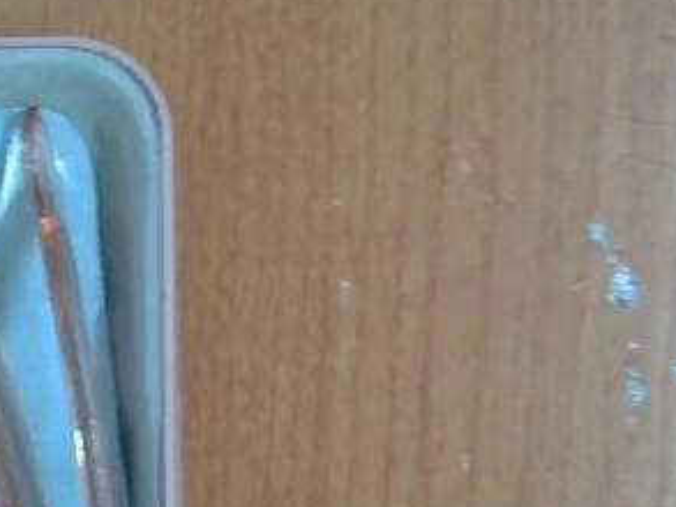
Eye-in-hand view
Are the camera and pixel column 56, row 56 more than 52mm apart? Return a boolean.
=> True
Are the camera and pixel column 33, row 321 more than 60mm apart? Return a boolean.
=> True
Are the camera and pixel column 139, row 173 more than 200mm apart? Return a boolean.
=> False
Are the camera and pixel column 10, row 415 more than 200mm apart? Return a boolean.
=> False
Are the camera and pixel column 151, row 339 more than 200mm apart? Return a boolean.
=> False
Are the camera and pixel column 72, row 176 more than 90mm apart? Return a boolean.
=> True
